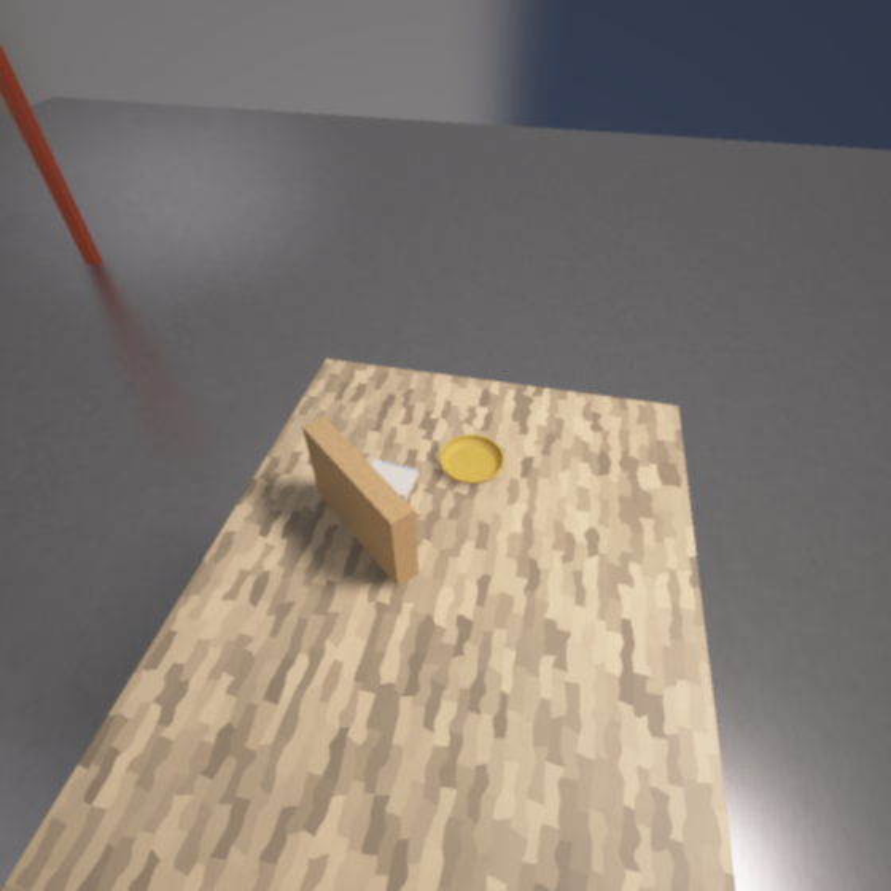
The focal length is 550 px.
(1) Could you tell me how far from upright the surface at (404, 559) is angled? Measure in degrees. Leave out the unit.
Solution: 0
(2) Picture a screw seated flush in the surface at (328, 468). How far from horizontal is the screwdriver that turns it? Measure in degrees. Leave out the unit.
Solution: 1
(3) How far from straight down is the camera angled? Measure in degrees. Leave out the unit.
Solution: 45
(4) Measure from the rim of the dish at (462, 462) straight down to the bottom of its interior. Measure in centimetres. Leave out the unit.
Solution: 1.2
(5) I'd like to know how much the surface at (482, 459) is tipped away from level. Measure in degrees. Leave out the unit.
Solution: 1
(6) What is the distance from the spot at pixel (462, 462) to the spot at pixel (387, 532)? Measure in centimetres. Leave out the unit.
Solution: 22.9
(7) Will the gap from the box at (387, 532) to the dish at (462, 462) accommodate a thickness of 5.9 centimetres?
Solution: yes
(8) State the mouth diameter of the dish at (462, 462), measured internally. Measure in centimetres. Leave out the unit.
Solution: 8.5
